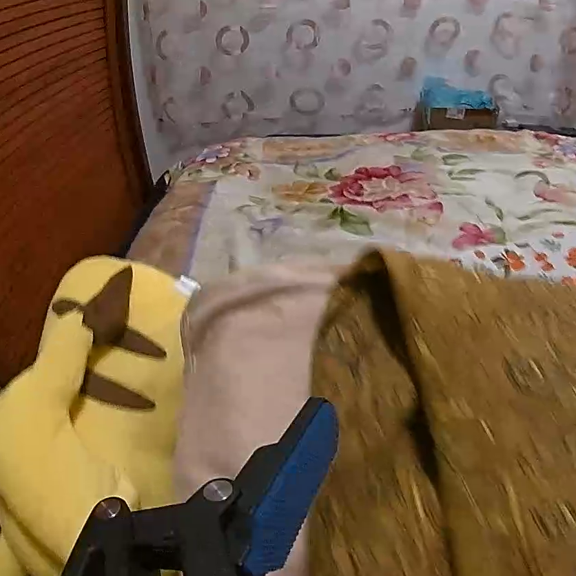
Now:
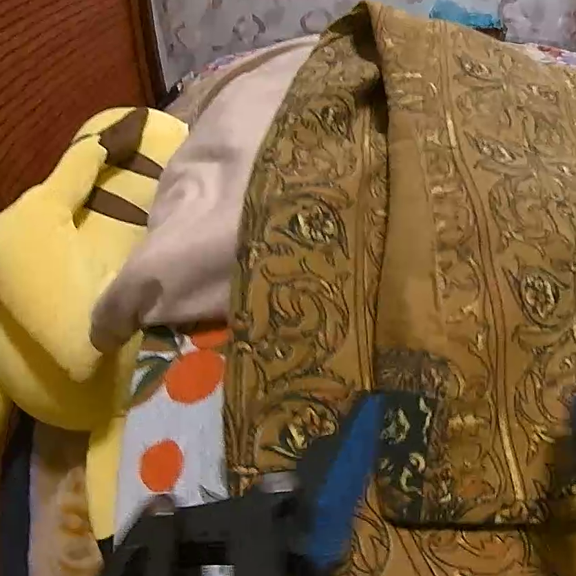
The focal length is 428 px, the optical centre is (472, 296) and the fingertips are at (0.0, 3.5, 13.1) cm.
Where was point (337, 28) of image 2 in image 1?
[351, 285]
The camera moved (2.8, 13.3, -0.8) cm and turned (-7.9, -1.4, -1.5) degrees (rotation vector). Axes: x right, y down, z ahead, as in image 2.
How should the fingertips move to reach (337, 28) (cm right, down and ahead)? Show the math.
In image 1: (351, 285)
Lens distortion: too large to triangulate
Depth ≈ 22.1 cm
Right of the camera ≈ -8.5 cm
Down from the camera ≈ -16.9 cm
Offset = (right, down, depth) - fingertips = (-8.5, -16.9, 22.1) - (0.0, 3.5, 13.1) = (-8.5, -20.4, 9.0) cm
Is that point where the fingertips would close? no
